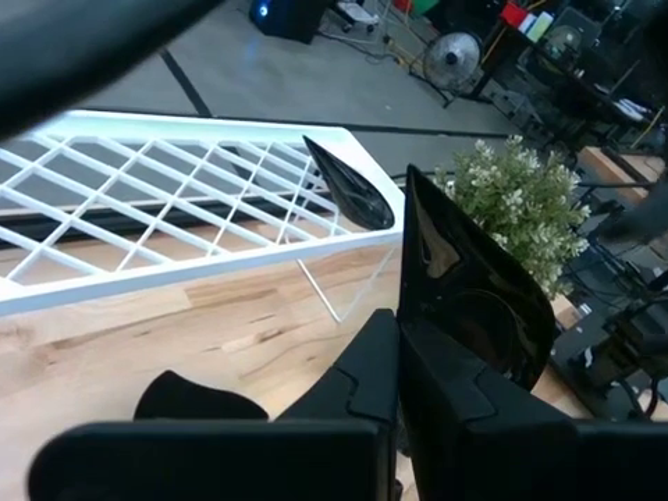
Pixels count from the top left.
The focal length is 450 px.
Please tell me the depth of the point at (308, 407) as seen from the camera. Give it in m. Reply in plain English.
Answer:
The distance from the camera to the point at (308, 407) is 0.062 metres.
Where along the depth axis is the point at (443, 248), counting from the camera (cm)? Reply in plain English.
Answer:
The distance between the lens and the point at (443, 248) is 12.6 centimetres.
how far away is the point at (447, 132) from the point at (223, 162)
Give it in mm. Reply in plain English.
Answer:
The 3D distance between the point at (223, 162) and the point at (447, 132) comes to 3426 millimetres.
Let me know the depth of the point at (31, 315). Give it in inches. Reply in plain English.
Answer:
Relative to the camera, the point at (31, 315) sits at a depth of 14.0 inches.
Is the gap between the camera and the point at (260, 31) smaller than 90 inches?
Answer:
No.
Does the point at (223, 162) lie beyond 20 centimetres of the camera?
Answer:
Yes.
